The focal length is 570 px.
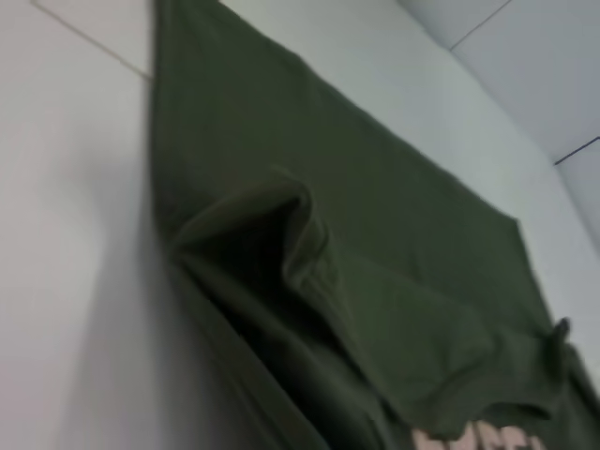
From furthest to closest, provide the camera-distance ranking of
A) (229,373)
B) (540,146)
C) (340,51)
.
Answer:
(540,146) > (340,51) > (229,373)

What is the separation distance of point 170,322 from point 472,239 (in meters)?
0.408

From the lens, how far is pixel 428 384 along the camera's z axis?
0.376 m

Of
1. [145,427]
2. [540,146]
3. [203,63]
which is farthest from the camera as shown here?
[540,146]

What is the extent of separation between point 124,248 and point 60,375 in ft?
0.214

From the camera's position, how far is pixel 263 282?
28.2cm

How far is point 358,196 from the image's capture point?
44.0cm

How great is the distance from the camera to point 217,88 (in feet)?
1.202

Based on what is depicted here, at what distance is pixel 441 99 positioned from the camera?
0.782 metres

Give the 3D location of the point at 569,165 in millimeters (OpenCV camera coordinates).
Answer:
(571, -131, 1195)

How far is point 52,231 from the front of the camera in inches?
8.98

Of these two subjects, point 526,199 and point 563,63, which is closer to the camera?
point 526,199

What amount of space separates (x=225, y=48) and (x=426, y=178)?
0.846ft

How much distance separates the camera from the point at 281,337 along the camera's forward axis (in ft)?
0.845

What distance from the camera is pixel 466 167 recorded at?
70.6 cm

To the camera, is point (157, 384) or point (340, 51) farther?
point (340, 51)

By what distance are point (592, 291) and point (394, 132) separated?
503mm

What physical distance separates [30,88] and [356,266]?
0.728 feet

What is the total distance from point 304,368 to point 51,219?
124 mm

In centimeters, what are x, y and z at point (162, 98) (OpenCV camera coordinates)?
(-7.3, -7.3, 32.1)

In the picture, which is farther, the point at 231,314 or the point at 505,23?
the point at 505,23

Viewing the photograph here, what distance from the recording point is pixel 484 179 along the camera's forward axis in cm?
73.8

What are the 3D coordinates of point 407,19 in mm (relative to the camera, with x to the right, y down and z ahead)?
(175, -323, 887)
